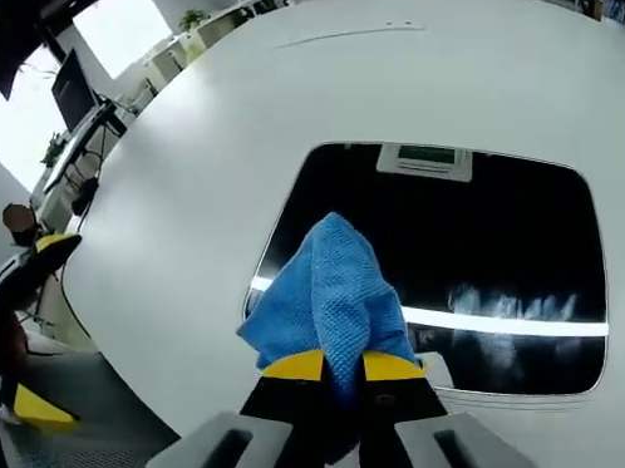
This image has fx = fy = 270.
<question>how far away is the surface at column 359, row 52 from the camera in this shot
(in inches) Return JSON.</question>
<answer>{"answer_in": 12.6}</answer>
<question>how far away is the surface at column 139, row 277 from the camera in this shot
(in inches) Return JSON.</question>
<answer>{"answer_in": 9.2}</answer>
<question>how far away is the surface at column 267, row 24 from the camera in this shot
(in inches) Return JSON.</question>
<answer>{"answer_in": 26.2}</answer>
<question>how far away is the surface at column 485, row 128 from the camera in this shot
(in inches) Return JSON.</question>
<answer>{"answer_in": 7.1}</answer>
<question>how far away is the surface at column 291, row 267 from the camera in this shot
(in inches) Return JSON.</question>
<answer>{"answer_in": 5.4}</answer>
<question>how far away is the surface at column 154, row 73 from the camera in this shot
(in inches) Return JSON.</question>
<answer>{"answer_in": 139.8}</answer>
